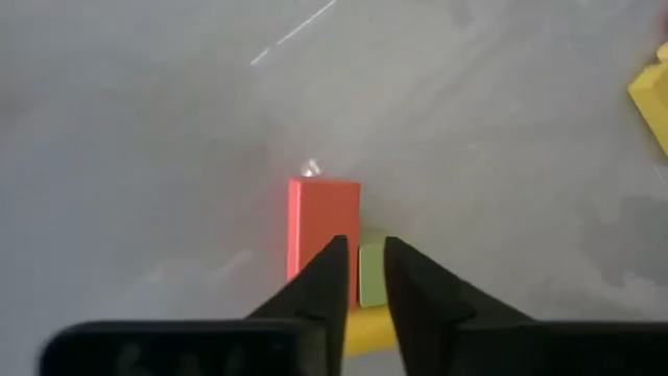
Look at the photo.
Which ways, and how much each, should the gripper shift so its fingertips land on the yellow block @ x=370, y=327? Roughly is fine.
right by 1 cm, down by 6 cm, forward by 4 cm
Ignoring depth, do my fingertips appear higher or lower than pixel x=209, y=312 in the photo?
higher
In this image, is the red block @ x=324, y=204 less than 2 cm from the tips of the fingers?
no
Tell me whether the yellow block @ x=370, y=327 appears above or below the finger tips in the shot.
below
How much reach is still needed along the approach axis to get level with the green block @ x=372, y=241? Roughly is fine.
5 cm
